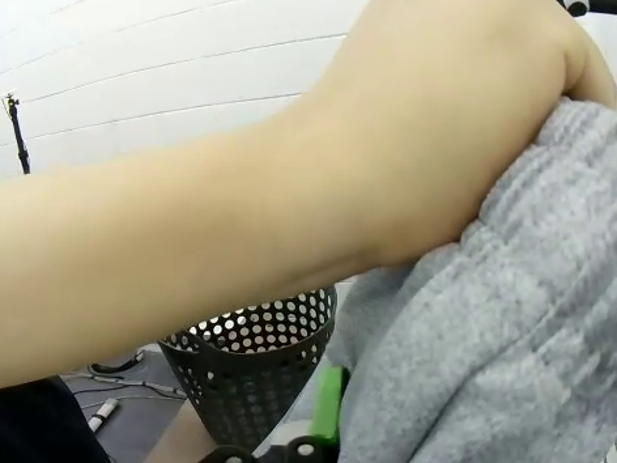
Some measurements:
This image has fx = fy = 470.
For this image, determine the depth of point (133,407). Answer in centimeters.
The depth is 195.7 centimeters.
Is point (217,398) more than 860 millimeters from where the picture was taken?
No
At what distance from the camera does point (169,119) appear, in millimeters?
I'd say 1852 millimeters.
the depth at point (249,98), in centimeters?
That's 174.4 centimeters.
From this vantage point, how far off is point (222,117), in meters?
1.794 meters or so.
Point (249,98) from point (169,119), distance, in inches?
Looks like 14.4 inches.
